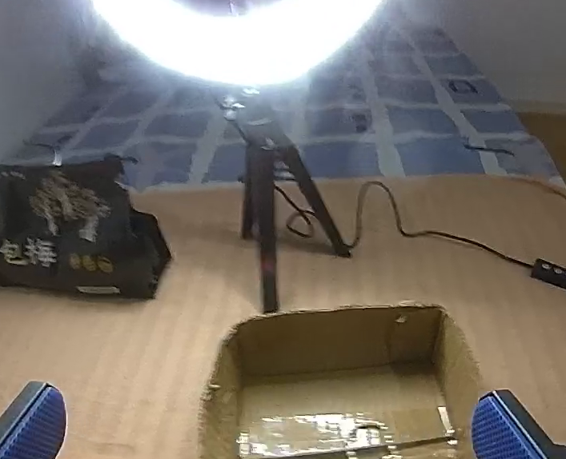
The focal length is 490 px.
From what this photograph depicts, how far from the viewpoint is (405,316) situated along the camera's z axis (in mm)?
357

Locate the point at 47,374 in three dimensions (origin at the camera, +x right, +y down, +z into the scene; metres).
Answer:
(-0.217, 0.134, 0.403)

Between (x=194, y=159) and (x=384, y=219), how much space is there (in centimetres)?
33.7

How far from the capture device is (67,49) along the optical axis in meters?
1.115

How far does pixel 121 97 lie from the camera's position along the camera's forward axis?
1.082 m

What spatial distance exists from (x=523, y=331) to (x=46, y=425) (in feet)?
1.364

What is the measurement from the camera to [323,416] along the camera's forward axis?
0.348m

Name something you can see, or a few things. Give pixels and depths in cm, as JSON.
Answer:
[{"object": "black printed bag", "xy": [57, 232], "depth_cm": 46.8}, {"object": "black tripod", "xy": [261, 200], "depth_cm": 43.6}, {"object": "cardboard box", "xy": [217, 392], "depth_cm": 31.8}]

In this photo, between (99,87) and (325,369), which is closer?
(325,369)

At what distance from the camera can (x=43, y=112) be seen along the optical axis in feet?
3.393

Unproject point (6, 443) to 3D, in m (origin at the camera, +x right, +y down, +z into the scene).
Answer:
(-0.053, 0.041, 0.078)

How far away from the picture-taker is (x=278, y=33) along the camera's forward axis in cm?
35.7

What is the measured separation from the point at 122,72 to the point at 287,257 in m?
0.884

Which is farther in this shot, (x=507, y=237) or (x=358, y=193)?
(x=358, y=193)

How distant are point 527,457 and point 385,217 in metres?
0.500

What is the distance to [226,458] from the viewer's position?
297mm

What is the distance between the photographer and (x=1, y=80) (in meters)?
0.872

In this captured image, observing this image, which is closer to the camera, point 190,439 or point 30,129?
point 190,439
